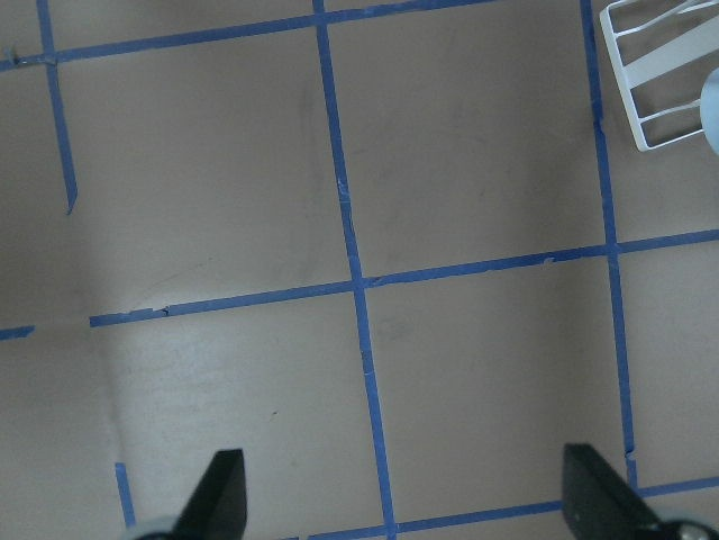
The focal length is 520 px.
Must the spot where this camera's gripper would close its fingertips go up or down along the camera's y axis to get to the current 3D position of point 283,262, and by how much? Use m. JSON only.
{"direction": "up", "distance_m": 0.064}

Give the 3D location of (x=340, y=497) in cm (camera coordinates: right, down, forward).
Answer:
(-2.0, 21.9, 50.2)

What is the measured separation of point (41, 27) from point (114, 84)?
0.267ft

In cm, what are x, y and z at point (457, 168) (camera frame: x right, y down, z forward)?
(8.8, -9.3, 47.8)

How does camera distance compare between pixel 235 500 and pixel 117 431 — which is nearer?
pixel 235 500

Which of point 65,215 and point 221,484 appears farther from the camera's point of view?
point 65,215

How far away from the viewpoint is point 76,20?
18.19 inches

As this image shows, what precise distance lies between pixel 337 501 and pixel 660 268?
376mm

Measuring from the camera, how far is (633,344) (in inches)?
19.43

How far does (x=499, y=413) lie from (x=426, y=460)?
0.083 metres

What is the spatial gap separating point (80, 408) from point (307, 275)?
0.817 ft

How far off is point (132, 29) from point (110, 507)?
0.445 m

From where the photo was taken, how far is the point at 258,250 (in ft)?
1.578

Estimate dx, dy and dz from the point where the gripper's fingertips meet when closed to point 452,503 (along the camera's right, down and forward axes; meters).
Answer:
(0.075, 0.167, 0.344)

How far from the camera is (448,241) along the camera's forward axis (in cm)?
48.3

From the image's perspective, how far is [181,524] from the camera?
0.362 ft

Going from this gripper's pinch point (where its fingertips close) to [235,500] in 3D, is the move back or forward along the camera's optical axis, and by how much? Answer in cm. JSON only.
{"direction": "back", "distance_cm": 2.5}

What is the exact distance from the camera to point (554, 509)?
50.6 centimetres

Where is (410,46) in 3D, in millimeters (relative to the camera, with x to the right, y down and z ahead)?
(44, -200, 468)

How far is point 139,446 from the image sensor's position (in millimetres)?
495

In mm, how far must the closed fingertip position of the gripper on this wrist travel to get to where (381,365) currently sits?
333

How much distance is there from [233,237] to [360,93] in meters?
0.174

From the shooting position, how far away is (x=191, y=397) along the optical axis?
49.2 cm

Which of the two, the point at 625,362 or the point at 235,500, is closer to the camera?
the point at 235,500

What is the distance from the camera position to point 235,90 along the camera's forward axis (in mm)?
469
